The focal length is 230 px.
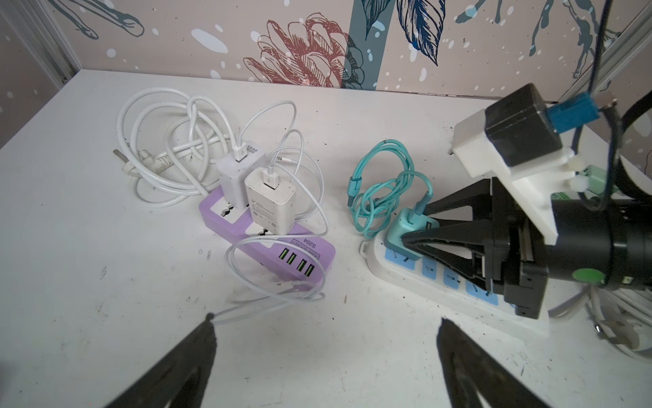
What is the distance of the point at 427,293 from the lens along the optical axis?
25.5 centimetres

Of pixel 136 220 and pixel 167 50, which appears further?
pixel 167 50

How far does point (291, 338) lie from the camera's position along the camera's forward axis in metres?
0.221

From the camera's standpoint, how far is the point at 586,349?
0.829ft

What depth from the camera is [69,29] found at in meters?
0.411

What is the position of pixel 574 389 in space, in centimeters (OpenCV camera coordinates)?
(25.0, 17.8, 22.8)

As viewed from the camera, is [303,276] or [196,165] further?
[196,165]

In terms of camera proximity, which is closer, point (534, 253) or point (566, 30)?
point (534, 253)

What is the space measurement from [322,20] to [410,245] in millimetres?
447

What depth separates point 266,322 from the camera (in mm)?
226

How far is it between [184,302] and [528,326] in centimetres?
35.0

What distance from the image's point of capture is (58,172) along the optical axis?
11.46 inches

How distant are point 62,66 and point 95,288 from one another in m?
0.460

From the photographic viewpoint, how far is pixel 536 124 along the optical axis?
11.9 centimetres

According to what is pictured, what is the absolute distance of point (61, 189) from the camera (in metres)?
0.278

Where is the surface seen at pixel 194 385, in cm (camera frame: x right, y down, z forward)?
(-4.7, 6.3, 8.2)

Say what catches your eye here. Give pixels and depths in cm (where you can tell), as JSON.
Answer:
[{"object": "white power strip", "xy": [455, 282]}, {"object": "purple power strip", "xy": [282, 247], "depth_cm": 24.1}]

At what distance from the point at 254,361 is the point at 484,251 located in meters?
0.212
